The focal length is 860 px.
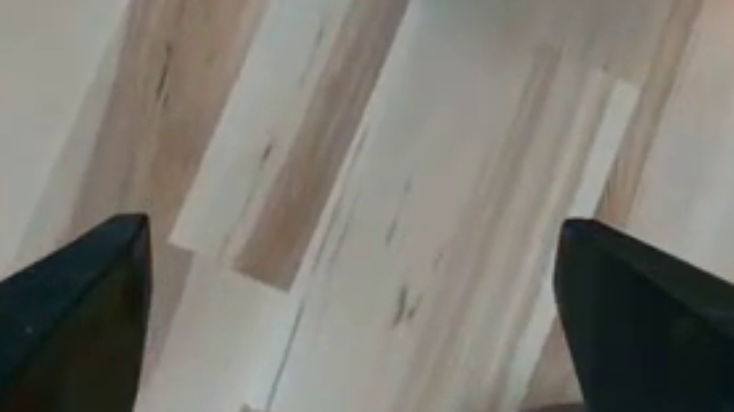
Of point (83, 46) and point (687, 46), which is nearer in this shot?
point (83, 46)

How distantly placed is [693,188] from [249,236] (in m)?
0.157

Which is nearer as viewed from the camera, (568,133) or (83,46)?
(83,46)

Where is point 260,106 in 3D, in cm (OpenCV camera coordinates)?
(-3.6, -3.4, 28.6)

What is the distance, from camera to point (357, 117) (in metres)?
0.291

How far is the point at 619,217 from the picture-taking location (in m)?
0.308

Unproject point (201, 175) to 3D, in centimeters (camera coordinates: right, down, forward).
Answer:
(-5.5, -1.0, 28.3)

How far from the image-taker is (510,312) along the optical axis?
0.303m

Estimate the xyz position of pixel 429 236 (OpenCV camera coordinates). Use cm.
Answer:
(2.0, 1.0, 29.7)

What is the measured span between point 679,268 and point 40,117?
0.230 meters

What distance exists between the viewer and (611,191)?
1.008 ft

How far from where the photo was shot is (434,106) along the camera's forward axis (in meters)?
0.295

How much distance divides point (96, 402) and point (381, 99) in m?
0.217

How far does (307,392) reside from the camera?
293 mm

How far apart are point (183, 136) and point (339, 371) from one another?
3.71 inches

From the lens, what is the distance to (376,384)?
297 mm

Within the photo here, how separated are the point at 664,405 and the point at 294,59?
0.217 meters

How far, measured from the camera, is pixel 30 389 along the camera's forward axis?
68 mm

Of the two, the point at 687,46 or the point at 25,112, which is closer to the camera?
the point at 25,112

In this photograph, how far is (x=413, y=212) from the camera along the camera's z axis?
296 mm

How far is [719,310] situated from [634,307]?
10mm
